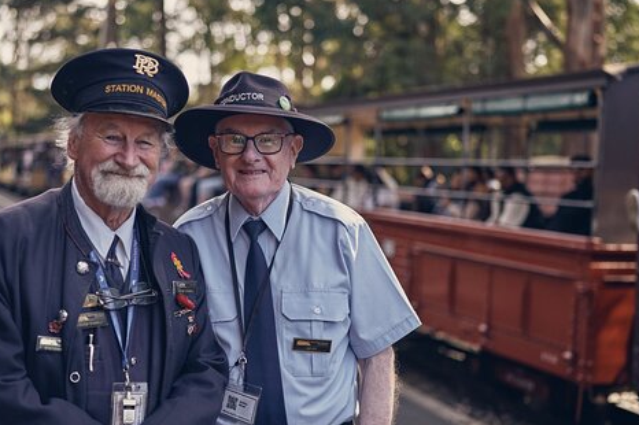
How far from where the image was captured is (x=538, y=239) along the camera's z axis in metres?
8.32

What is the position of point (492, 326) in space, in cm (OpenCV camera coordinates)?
(155, 102, 898)

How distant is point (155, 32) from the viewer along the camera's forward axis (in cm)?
3784

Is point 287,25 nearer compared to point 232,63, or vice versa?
point 287,25

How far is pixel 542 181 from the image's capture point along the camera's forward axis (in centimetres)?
1107

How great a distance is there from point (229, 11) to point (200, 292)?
3416 cm

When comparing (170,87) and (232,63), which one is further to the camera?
(232,63)

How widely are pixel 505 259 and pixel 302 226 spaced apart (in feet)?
20.3

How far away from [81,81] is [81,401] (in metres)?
0.85

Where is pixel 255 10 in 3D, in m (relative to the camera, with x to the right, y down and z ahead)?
(-1.54, -4.88, 24.58)

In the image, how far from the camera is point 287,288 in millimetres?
2902

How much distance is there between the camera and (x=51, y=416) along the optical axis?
2.30 m

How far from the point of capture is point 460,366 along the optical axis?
36.3ft

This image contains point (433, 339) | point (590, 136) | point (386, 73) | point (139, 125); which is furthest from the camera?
point (386, 73)

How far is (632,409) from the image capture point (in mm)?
8173

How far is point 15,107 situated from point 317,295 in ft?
222

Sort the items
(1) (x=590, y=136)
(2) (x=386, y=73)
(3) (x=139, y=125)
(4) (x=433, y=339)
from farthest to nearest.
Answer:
(2) (x=386, y=73) > (1) (x=590, y=136) > (4) (x=433, y=339) > (3) (x=139, y=125)

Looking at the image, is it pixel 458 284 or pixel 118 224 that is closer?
pixel 118 224

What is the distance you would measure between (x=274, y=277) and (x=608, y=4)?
22392 mm

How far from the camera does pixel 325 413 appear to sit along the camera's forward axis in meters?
2.88

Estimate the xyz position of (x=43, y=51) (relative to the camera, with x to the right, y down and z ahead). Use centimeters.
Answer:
(-1590, -926, 5849)

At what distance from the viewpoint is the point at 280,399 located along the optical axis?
2.82m

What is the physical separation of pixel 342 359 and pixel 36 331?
917 millimetres
